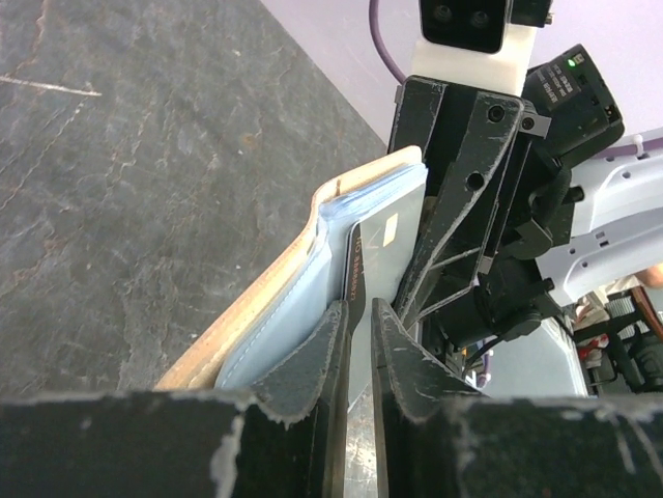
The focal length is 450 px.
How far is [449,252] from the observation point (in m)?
0.217

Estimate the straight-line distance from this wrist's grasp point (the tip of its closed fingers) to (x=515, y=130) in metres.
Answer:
0.117

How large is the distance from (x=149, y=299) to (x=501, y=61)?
245mm

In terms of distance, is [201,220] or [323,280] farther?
[201,220]

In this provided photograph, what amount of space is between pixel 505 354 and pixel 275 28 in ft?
1.878

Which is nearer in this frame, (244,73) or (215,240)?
(215,240)

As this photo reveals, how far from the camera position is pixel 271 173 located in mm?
442

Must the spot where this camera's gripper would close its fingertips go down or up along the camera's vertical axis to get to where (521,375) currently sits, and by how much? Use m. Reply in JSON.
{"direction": "down", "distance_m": 0.182}

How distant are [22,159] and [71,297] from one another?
0.087 m

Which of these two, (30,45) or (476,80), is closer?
(476,80)

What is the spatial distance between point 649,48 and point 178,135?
1.995 feet

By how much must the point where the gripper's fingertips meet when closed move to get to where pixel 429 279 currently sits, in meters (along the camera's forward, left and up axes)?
(0.055, -0.036, 0.005)

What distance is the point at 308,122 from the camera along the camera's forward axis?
0.543m

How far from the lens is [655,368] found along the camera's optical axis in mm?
3258

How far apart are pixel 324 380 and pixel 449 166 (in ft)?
0.496

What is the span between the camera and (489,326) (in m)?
0.491

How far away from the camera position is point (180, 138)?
37.3 centimetres

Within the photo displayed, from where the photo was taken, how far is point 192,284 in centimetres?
31.8

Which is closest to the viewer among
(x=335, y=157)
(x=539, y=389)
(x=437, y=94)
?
(x=437, y=94)

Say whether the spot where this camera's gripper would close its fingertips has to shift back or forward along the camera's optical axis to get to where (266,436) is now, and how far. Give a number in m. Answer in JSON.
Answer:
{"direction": "back", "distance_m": 0.111}

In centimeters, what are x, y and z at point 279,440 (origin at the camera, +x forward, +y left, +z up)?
(4.1, 0.5, -1.7)

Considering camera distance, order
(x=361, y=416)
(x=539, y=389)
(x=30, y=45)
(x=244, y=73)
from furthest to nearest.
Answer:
1. (x=539, y=389)
2. (x=244, y=73)
3. (x=361, y=416)
4. (x=30, y=45)

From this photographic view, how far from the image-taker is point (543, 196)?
1.036ft

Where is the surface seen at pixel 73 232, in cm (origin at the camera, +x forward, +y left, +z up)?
(27.3, 15.1, 0.9)

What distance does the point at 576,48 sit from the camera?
260mm

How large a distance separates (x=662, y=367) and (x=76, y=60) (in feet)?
13.648

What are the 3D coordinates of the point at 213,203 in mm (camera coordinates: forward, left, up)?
(367, 94, 36)
